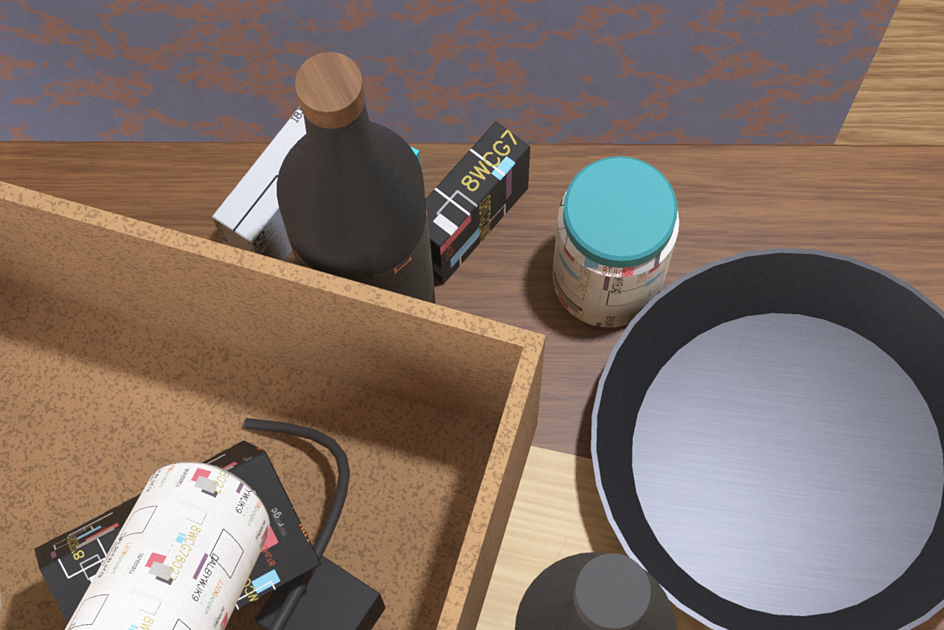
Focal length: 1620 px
Input: So which is further, the bottle at (353, 188) or the box at (475, 198)?
Output: box
Input: Is the surface at (502, 527) or the surface at (684, 10) the nearer one?
Output: surface at (502, 527)
Input: Which one is more in the foreground, the surface at (477, 569) or the surface at (489, 582)?
Output: surface at (477, 569)
Input: I need the actual distance from the box at (475, 198) to the jar at (613, 240), not the on-screen one. Answer in cm. Just the number.
Output: 10.4
Input: Has the surface at (200, 310) got more than 200 centimeters of space between it and the camera?
Output: no
